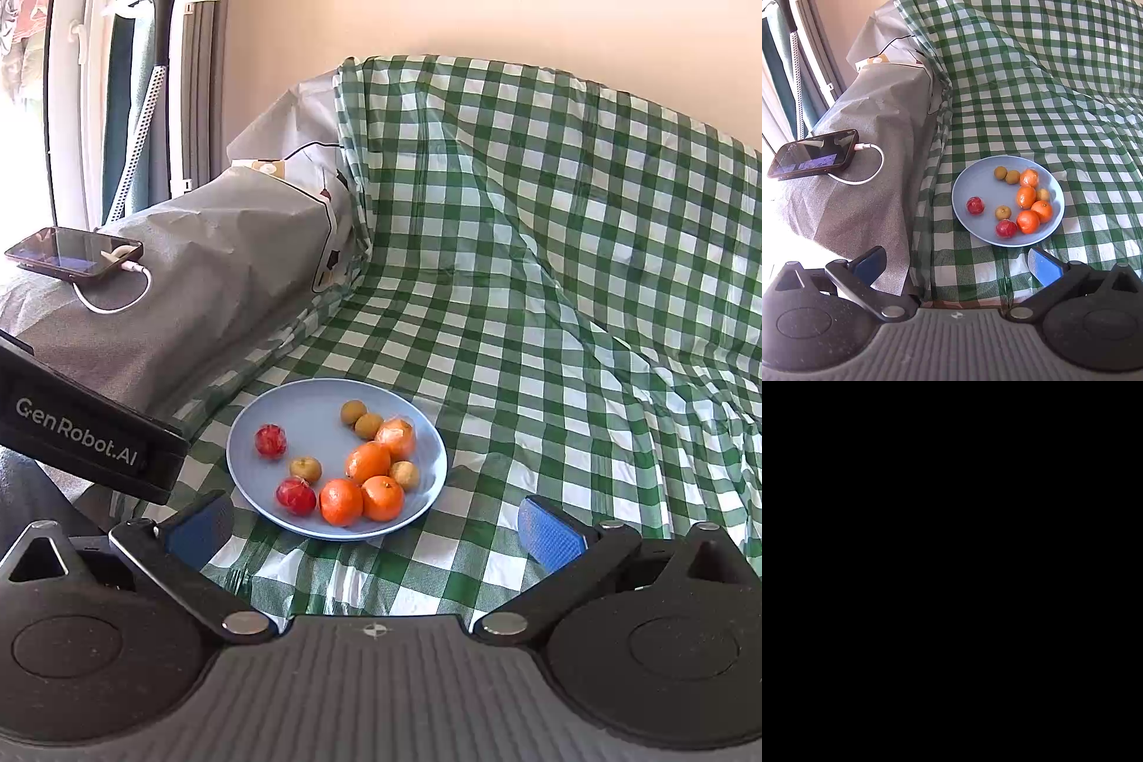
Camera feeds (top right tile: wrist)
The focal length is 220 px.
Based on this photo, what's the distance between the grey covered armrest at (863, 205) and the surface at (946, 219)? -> ~15.5cm
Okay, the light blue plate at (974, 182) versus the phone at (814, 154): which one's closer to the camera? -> the phone
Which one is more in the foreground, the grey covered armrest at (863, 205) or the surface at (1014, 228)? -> the grey covered armrest at (863, 205)
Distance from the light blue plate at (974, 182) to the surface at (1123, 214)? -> ~31.0cm
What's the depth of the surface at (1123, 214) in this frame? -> ~32.8cm
